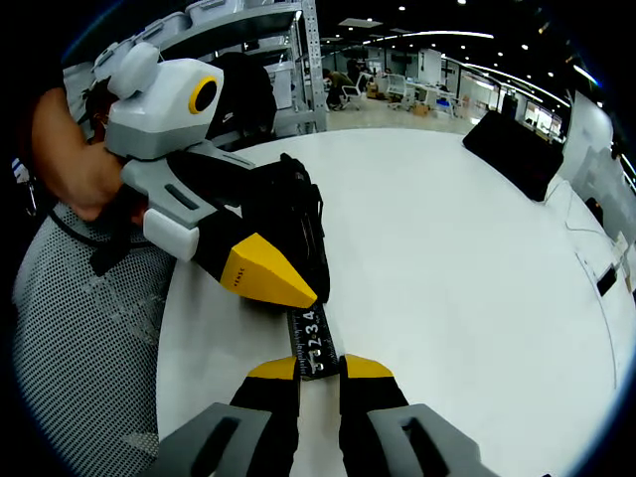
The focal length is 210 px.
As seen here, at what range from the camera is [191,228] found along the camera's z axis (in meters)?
0.09

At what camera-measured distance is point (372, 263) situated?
0.18 meters

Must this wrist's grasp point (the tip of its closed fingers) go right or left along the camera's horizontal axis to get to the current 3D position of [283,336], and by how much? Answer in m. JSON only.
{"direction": "left", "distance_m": 0.030}

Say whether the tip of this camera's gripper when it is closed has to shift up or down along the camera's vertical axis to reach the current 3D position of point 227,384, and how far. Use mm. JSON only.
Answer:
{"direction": "down", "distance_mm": 34}

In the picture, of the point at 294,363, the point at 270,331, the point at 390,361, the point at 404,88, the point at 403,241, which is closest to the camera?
the point at 294,363

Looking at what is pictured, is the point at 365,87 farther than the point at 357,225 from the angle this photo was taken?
Yes

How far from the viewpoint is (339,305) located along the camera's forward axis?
0.16 metres

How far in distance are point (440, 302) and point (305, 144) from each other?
362 mm

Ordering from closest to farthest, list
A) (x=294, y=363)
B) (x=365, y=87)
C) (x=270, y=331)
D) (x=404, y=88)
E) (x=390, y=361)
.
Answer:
(x=294, y=363)
(x=390, y=361)
(x=270, y=331)
(x=404, y=88)
(x=365, y=87)

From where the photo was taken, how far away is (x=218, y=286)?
0.18 meters

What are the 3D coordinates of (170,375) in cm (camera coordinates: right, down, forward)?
(-12.5, 10.3, 12.0)

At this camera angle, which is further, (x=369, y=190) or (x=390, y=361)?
(x=369, y=190)

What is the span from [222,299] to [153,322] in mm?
92

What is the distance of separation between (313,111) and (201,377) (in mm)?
1029

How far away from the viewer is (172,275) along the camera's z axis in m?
0.20

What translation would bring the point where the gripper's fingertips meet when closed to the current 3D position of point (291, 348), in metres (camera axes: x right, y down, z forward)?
(-0.023, 0.002, 0.003)

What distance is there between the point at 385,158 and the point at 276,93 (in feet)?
2.98

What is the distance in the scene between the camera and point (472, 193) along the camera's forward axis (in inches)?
9.42

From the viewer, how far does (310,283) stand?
136 mm

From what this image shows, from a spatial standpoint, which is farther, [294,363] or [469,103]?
[469,103]

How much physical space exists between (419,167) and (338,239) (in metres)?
0.20

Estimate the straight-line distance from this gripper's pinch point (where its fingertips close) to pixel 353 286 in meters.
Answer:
0.06

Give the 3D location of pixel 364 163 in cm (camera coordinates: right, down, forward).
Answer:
(6.8, -13.5, 29.7)

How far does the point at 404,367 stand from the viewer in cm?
12.0

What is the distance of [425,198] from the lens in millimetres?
234

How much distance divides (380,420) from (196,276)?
0.20m

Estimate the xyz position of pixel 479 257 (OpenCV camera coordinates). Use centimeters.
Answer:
(16.3, 0.6, 17.0)
